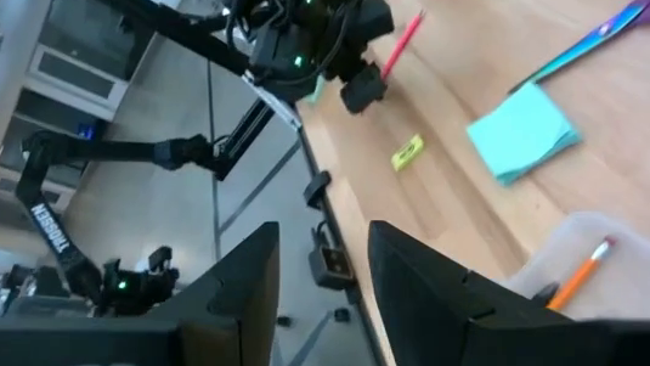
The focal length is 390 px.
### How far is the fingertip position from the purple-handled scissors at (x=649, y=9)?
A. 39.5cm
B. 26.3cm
A

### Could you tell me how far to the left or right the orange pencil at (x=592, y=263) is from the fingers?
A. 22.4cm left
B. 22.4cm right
B

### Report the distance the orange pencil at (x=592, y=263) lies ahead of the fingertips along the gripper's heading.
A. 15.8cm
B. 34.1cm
A

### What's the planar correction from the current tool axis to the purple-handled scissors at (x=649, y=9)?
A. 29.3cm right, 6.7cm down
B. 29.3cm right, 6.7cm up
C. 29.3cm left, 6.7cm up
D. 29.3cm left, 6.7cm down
B

